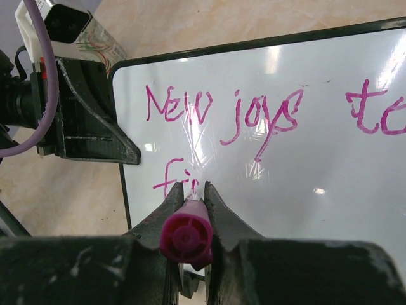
Guess how far the point at (54, 15) is from the lens.
Answer: roughly 22.7 cm
Give the depth of the marker at (186, 238) relative to the camera.
Answer: roughly 6.9 cm
The point at (59, 100): how much farther than the point at (182, 242)?
Answer: roughly 16.7 cm
How far back from the lens is the point at (222, 154)?
Answer: roughly 20.1 cm
Checking: how far is the marker at (186, 238) from the point at (375, 232)?
Answer: roughly 15.3 cm
Identify whichever of the point at (375, 232) and the point at (115, 128) lies farther from the camera.
Answer: the point at (115, 128)
